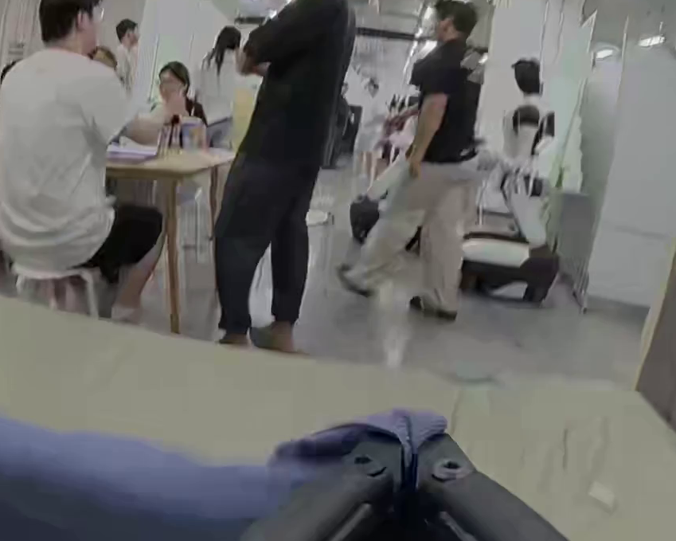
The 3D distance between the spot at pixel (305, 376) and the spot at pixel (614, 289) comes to 261.0 cm.
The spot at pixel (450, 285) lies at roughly 244.0 cm from the camera.
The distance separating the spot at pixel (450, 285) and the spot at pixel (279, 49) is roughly 156.0 cm.
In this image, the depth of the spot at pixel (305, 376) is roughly 92.6 cm.
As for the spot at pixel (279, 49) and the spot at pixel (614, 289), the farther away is the spot at pixel (614, 289).
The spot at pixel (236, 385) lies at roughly 86.7 cm from the camera.
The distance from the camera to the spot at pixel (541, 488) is 62.9 cm.
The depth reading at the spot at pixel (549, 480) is 64.5 cm.
